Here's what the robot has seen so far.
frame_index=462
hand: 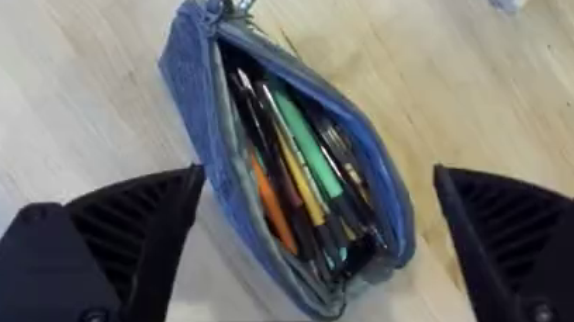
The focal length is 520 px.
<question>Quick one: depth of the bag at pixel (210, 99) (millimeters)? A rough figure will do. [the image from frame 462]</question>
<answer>Approximately 318 mm</answer>
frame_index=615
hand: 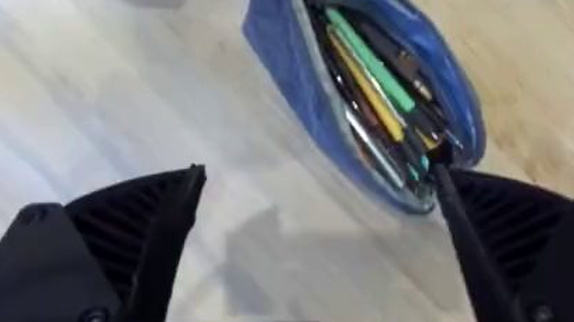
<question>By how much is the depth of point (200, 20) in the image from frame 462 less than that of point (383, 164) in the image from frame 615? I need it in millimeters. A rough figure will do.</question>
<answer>93 mm</answer>
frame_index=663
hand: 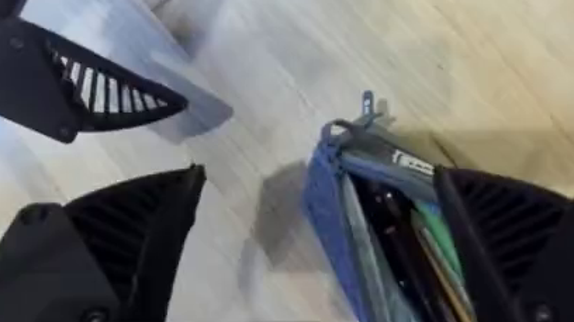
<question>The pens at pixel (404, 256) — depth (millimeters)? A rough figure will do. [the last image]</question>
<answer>Approximately 306 mm</answer>
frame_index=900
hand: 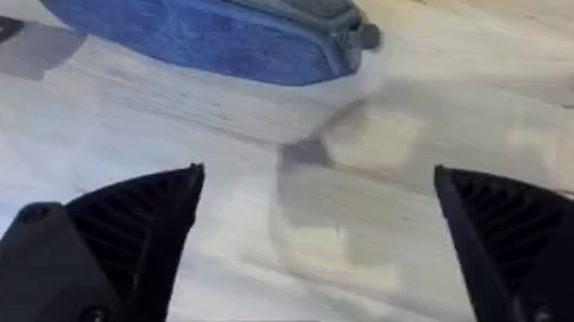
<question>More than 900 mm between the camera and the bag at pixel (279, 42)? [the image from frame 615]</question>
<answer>No</answer>
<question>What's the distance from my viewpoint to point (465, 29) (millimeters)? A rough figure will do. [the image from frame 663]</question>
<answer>Approximately 328 mm</answer>
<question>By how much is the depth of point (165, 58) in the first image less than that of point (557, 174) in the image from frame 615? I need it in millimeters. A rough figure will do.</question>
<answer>73 mm</answer>
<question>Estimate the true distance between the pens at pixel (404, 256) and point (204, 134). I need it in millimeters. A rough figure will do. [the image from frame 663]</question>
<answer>Approximately 160 mm</answer>
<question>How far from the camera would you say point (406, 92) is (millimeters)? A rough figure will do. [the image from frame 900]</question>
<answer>Approximately 381 mm</answer>
